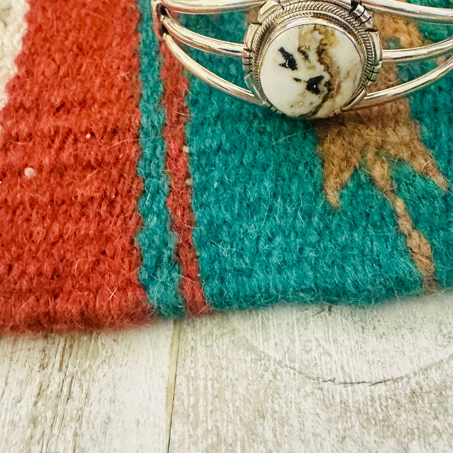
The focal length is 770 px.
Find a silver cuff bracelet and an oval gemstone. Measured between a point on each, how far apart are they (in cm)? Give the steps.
Silver cuff bracelet: at (316, 27), depth ≈ 13.4 cm
Oval gemstone: at (310, 70), depth ≈ 13.7 cm
Difference in the image plane ≈ 0.7 cm
Depth difference = 13.7 - 13.4 = 0.3 cm
Distance = √(difference in the image plane² + depth difference²) = √(0.7² + 0.3²) = 0.8 cm
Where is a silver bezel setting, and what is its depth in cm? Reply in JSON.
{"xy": [315, 14], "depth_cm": 13.4}
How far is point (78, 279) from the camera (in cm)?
13.3
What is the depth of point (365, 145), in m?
0.15
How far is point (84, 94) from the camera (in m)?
0.16
